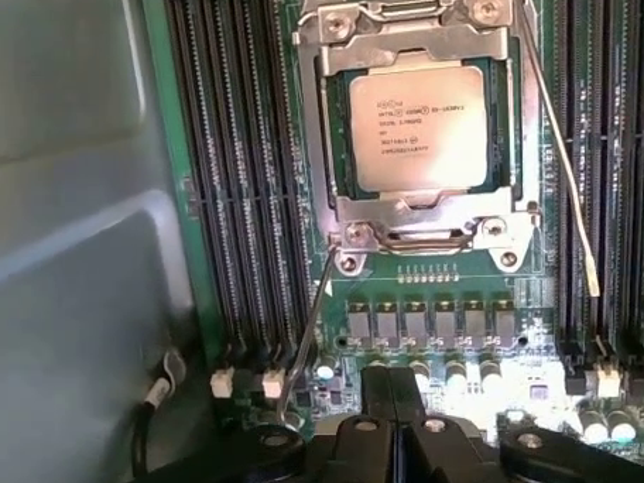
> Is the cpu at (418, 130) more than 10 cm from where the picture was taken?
Yes
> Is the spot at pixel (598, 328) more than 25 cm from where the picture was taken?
No
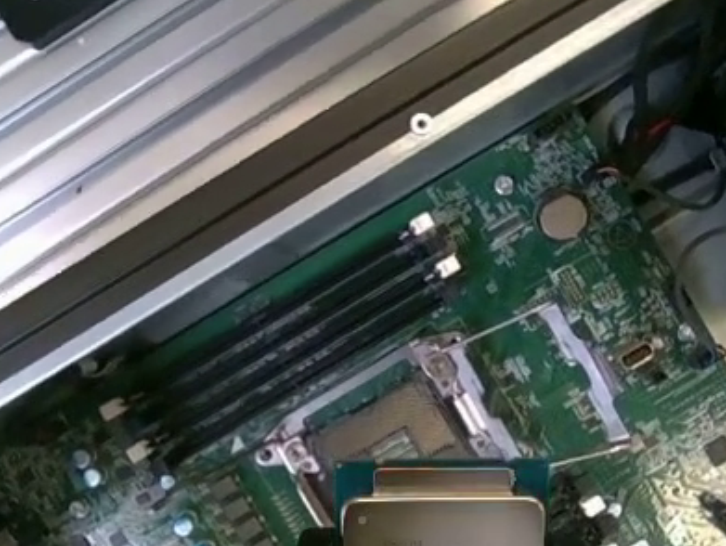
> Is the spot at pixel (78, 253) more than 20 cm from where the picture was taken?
Yes
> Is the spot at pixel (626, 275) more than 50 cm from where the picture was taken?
No
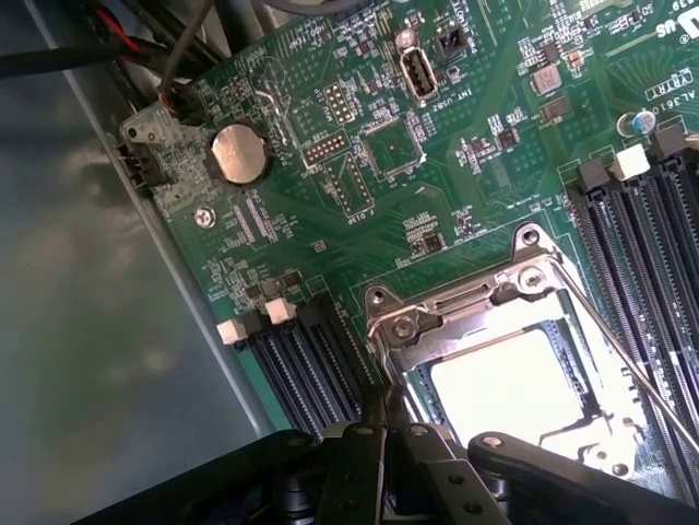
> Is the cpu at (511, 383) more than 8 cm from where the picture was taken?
Yes
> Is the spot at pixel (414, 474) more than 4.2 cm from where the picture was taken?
Yes
